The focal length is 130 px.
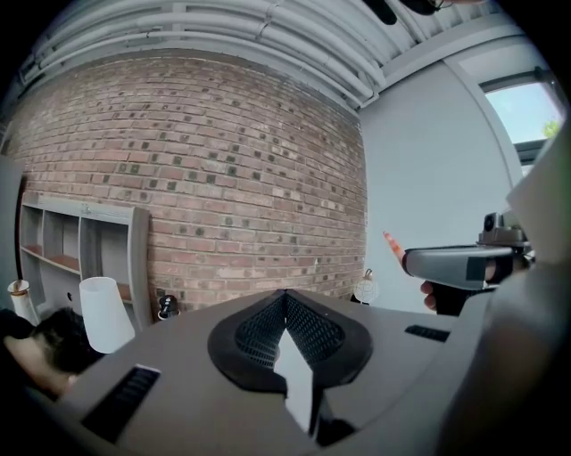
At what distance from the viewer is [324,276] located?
31.41 inches

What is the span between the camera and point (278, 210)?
668 millimetres

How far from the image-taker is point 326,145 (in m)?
0.841

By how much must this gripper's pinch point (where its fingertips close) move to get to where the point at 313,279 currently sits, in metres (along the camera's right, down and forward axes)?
(0.167, 0.266, 0.650)

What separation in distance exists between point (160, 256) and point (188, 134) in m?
0.559

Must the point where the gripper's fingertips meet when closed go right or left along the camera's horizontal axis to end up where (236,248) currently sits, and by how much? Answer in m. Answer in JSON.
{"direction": "left", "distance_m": 0.217}

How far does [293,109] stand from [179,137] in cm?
70.1

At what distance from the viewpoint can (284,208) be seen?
0.681 meters

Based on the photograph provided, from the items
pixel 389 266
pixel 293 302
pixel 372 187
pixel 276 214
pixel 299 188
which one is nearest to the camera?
pixel 293 302

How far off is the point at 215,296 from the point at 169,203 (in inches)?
17.44

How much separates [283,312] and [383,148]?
55.00 inches

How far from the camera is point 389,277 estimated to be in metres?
0.819

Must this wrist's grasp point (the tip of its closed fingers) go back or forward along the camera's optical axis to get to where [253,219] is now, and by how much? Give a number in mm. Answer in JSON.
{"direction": "forward", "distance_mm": 502}

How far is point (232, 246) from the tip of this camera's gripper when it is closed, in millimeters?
514

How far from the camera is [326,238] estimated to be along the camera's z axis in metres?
0.809

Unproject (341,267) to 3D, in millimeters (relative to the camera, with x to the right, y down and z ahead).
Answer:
(394, 291, 867)

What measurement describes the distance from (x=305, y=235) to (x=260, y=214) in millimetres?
279

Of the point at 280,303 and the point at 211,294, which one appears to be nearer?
the point at 280,303

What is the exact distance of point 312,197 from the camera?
76.5cm

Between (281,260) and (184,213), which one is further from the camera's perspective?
(281,260)

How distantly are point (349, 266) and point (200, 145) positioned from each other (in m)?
1.159

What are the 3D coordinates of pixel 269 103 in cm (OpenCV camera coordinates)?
(-8.7, -74.7, 65.5)

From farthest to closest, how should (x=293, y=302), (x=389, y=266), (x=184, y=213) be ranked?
1. (x=389, y=266)
2. (x=184, y=213)
3. (x=293, y=302)

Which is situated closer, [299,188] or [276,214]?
[276,214]

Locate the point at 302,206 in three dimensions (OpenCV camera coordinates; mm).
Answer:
(98, -108, 731)

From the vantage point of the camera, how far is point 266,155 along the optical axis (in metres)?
0.643

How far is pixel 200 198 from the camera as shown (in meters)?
0.510
